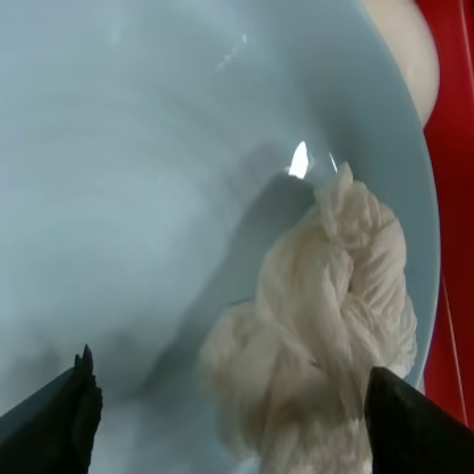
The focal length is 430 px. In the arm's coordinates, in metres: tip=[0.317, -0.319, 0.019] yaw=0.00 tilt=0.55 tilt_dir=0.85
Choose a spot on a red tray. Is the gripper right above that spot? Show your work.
Red tray: pixel (473, 373)
Spot straight below the gripper: (206, 366)
Gap right in the picture ≈ 0.102 m
Gap up in the picture ≈ -0.016 m
Picture right, in the arm's axes = (cos(yaw), sin(yaw)) = (cos(0.00), sin(0.00)) = (1.000, 0.000)
Picture up, in the arm's axes = (-sin(yaw), cos(yaw)) = (0.000, 1.000)
Move = gap right × picture right + gap up × picture up = 0.102 × (1.000, 0.000) + (-0.016) × (0.000, 1.000) = (0.102, -0.016) m
New position = tip + move = (0.317, -0.319) + (0.102, -0.016) = (0.419, -0.335) m
Distance to move = √(0.102² + (-0.016)²) = 0.103 m
Lined up (within 0.02 m)? 0.103 ≥ 0.02, so no
